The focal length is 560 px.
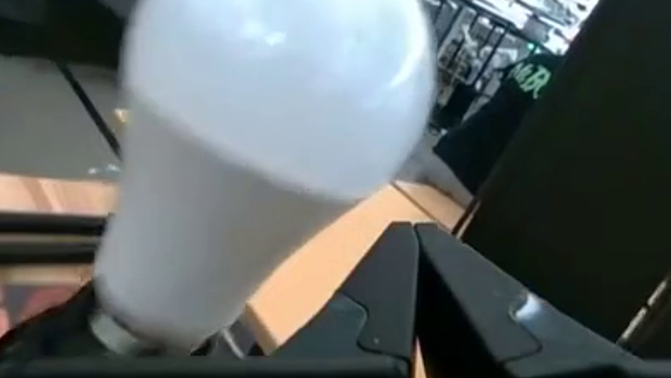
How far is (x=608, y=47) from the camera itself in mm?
1236

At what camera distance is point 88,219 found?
715 millimetres

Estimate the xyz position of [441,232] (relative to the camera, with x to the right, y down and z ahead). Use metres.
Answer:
(0.019, 0.008, 0.098)

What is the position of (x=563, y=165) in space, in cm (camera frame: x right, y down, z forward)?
(53.3, -5.4, 127.4)

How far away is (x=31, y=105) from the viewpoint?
107.80 inches

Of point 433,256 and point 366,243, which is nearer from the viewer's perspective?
point 433,256

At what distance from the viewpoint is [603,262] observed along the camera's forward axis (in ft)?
3.854

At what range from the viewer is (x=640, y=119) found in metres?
1.158

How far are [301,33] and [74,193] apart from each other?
0.761 metres

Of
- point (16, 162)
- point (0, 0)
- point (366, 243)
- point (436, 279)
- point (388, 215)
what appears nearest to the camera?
point (436, 279)

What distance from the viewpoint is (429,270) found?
0.085 metres

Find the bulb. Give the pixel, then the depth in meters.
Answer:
(263,91), 0.102 meters

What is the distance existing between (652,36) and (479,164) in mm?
884

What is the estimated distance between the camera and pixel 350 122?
4.02 inches

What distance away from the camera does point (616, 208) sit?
1167 millimetres

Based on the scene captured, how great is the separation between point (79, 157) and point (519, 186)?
1.999 metres

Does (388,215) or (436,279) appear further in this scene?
(388,215)

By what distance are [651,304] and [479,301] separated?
120.4cm
